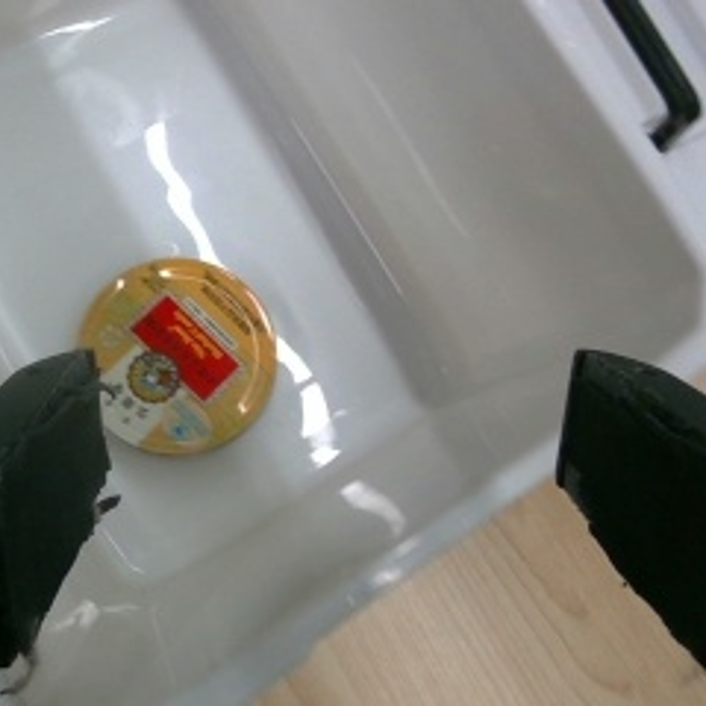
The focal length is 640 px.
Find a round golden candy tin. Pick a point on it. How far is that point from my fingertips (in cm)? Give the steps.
Where the fingertips would meet: at (331, 389), depth ≈ 11.2 cm
Round golden candy tin: at (175, 330), depth ≈ 22.2 cm
Forward = object depth − fingertip depth = 22.2 − 11.2 = 11.0 cm
Right of the fingertips ≈ -4.6 cm
Down from the fingertips ≈ -1.4 cm
Total distance = √(forward² + right² + down²) = √(11.0² + (-4.6)² + (-1.4)²) = 12.0 cm
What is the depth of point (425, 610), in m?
0.243
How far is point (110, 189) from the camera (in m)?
0.254
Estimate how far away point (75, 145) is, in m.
0.256
